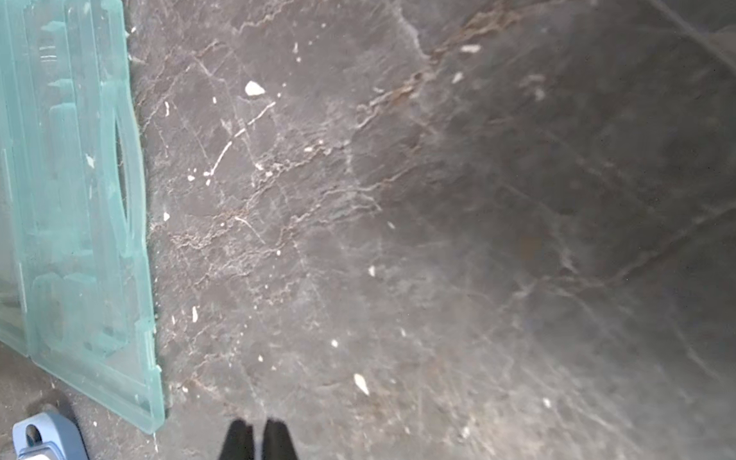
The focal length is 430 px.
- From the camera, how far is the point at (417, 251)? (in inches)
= 5.5
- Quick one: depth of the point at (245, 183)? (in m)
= 0.166
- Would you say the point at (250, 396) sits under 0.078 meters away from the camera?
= Nope.
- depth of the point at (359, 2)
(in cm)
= 13.3
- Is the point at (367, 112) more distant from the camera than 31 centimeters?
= Nope.
